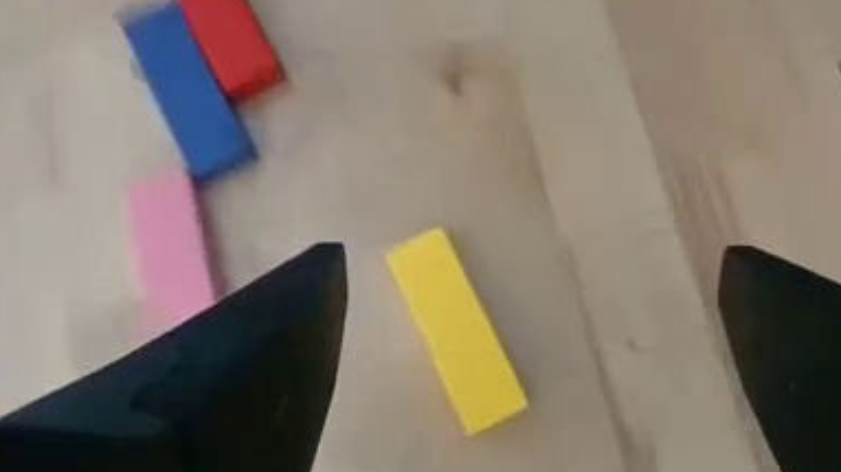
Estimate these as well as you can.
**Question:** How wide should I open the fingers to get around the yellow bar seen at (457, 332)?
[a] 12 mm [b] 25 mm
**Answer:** [b]

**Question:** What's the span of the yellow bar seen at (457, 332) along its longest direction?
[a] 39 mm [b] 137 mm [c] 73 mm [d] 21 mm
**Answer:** [c]

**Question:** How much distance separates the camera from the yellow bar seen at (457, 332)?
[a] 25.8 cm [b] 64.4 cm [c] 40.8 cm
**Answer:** [a]

